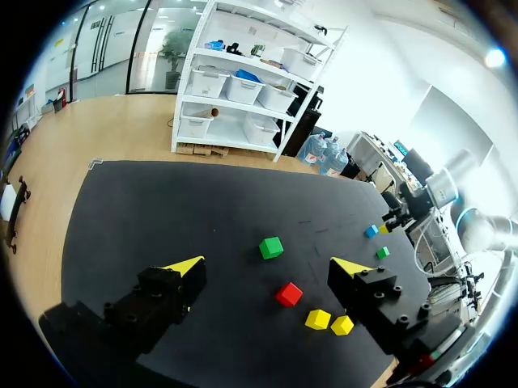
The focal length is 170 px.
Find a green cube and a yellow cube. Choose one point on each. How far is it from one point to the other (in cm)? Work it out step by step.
Green cube: at (270, 246), depth ≈ 29.4 cm
Yellow cube: at (317, 321), depth ≈ 22.2 cm
Difference across the image ≈ 14.4 cm
Depth difference = 29.4 - 22.2 = 7.2 cm
Distance = √(difference across the image² + depth difference²) = √(14.4² + 7.2²) = 16.1 cm
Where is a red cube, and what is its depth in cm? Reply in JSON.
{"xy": [288, 295], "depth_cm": 24.2}
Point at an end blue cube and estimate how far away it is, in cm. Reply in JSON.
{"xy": [371, 232], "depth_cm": 47.6}
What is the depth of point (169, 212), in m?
0.28
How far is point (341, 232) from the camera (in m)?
0.44
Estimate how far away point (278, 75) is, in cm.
152.1
